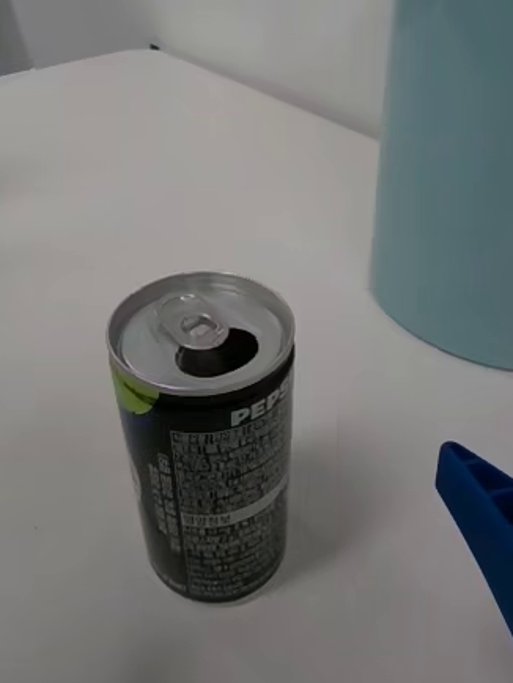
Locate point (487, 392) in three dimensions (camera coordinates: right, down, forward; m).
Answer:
(0.107, 0.023, 0.301)

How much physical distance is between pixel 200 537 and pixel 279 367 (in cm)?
6.4

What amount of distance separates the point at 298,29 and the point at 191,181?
220 mm

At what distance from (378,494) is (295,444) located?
0.133ft

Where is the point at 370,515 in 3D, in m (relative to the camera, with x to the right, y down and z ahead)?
(0.044, 0.067, 0.249)

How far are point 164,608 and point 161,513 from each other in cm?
4.9

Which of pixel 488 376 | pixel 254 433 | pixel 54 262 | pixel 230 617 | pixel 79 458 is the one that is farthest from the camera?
pixel 54 262

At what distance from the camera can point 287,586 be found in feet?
0.742

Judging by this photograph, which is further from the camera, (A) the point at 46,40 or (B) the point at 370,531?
(A) the point at 46,40

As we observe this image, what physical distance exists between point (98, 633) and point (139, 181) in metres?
0.350

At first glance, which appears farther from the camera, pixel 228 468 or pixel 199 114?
pixel 199 114

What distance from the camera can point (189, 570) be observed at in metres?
0.205

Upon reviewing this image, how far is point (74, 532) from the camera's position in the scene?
240mm

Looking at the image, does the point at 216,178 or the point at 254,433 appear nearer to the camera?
the point at 254,433

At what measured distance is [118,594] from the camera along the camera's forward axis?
0.728 ft

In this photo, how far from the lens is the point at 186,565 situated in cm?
20.3

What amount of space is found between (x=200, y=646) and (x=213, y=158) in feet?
1.286

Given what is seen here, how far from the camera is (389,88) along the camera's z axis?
29.2 centimetres

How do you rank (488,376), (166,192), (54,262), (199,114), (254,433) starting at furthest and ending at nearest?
(199,114) > (166,192) > (54,262) > (488,376) > (254,433)

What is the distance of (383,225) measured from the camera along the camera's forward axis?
12.83 inches

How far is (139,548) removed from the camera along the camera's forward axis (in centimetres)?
23.6

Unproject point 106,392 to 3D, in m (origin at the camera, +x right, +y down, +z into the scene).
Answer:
(-0.073, 0.025, 0.298)

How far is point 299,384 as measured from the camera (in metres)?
0.303
